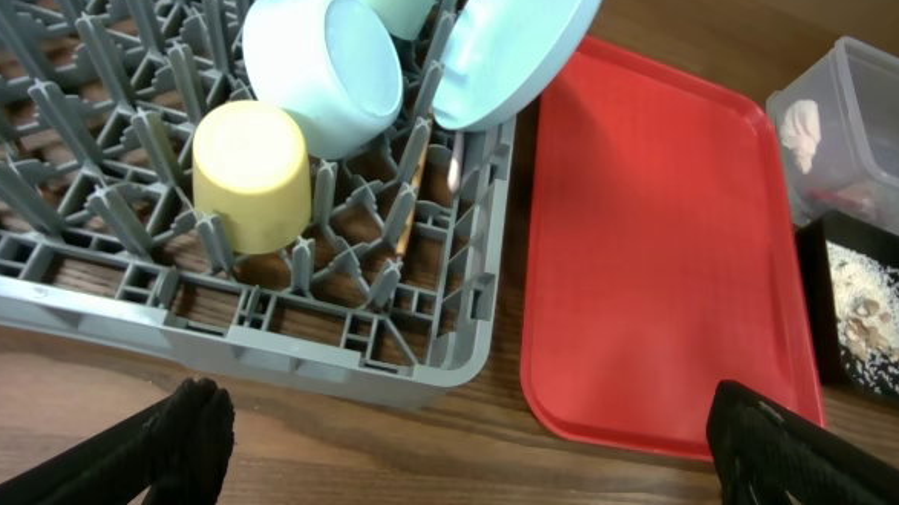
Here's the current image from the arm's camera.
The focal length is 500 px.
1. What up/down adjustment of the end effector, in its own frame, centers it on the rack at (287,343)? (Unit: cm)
9 cm down
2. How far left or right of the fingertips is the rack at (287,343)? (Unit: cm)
9 cm to the left
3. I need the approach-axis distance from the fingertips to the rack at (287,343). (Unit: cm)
13 cm
